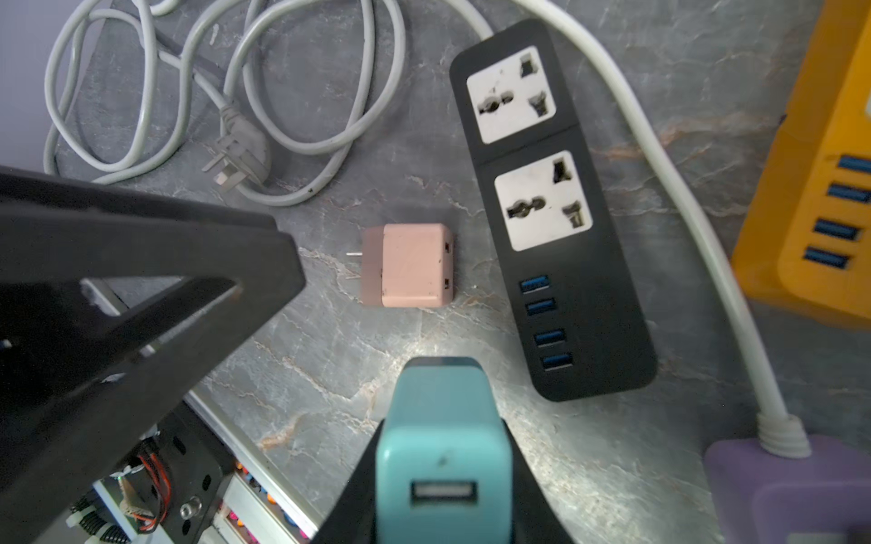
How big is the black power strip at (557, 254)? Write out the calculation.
Actual size ≈ 15.7 cm
Edges: (488, 39), (602, 393)
Size in the image = √((602 − 488)² + (393 − 39)²) = 372 px
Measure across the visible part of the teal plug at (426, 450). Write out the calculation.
Actual size ≈ 2.6 cm
Edges: (377, 450), (511, 450)
Size in the image = 511 − 377 = 134 px
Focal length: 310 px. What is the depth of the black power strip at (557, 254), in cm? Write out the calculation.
Depth = focal length × actual size ÷ size in the image = 310 × 15.7 ÷ 372 = 13.1 cm
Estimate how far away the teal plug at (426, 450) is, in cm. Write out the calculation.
Depth = focal length × actual size ÷ size in the image = 310 × 2.6 ÷ 134 = 6.0 cm
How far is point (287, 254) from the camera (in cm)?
7.9
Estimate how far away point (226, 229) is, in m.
0.071
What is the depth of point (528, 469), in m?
0.072
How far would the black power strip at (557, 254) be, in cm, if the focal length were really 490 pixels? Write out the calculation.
Depth = focal length × actual size ÷ size in the image = 490 × 15.7 ÷ 372 = 20.7 cm
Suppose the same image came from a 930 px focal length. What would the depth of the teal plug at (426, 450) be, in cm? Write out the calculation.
Depth = focal length × actual size ÷ size in the image = 930 × 2.6 ÷ 134 = 18.0 cm
